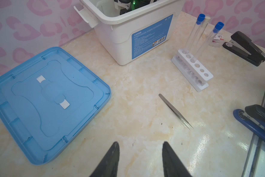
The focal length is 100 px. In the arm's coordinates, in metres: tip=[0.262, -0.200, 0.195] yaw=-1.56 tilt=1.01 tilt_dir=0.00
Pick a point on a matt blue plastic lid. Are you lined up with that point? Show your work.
Matt blue plastic lid: pixel (31, 116)
Spot straight below the gripper: (137, 152)
Offset right in the image ≈ -0.301 m
Offset up in the image ≈ 0.083 m
Image right, in the arm's axes = (cos(yaw), sin(yaw)) = (cos(-1.56), sin(-1.56)) = (0.011, -1.000)
Image up, in the arm's axes = (-sin(yaw), cos(yaw)) = (1.000, 0.011)
Move = offset right × image right + offset up × image up = -0.301 × (0.011, -1.000) + 0.083 × (1.000, 0.011) = (0.080, 0.302) m
New position = tip + move = (0.262, -0.200) + (0.080, 0.302) = (0.342, 0.102) m
Distance to move = √(0.080² + 0.302²) = 0.312 m
Lined up (within 0.02 m)? 0.312 ≥ 0.02, so no
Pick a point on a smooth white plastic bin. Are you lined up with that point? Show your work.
Smooth white plastic bin: pixel (118, 39)
Spot straight below the gripper: (137, 152)
Offset right in the image ≈ -0.054 m
Offset up in the image ≈ 0.251 m
Image right, in the arm's axes = (cos(yaw), sin(yaw)) = (cos(-1.56), sin(-1.56)) = (0.011, -1.000)
Image up, in the arm's axes = (-sin(yaw), cos(yaw)) = (1.000, 0.011)
Move = offset right × image right + offset up × image up = -0.054 × (0.011, -1.000) + 0.251 × (1.000, 0.011) = (0.250, 0.057) m
New position = tip + move = (0.262, -0.200) + (0.250, 0.057) = (0.512, -0.143) m
Distance to move = √(0.250² + 0.057²) = 0.256 m
Lined up (within 0.02 m)? 0.256 ≥ 0.02, so no
